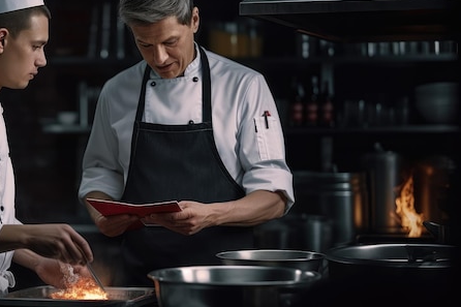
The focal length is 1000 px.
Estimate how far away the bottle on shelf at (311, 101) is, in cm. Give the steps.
Opposite edges: (312, 76), (312, 126)
Actual size: about 27.2 cm
Apparent size = 126 - 76 = 50 px
Depth = focal length * actual size / apparent size = 1000 * 27.2 / 50 = 544.0 cm
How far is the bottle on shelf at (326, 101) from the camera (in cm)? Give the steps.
Opposite edges: (327, 81), (327, 127)
Actual size: about 24.9 cm
Apparent size = 127 - 81 = 46 px
Depth = focal length * actual size / apparent size = 1000 * 24.9 / 46 = 541.3 cm
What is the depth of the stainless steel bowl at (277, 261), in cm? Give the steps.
Opposite edges: (217, 254), (324, 262)
Actual size: about 24.0 cm
Apparent size = sqrt((324 - 217)^2 + (262 - 254)^2) = 107 px
Depth = focal length * actual size / apparent size = 1000 * 24.0 / 107 = 224.3 cm
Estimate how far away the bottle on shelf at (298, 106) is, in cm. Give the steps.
Opposite edges: (297, 80), (296, 126)
Actual size: about 24.6 cm
Apparent size = sqrt((297 - 296)^2 + (126 - 80)^2) = 46 px
Depth = focal length * actual size / apparent size = 1000 * 24.6 / 46 = 534.8 cm
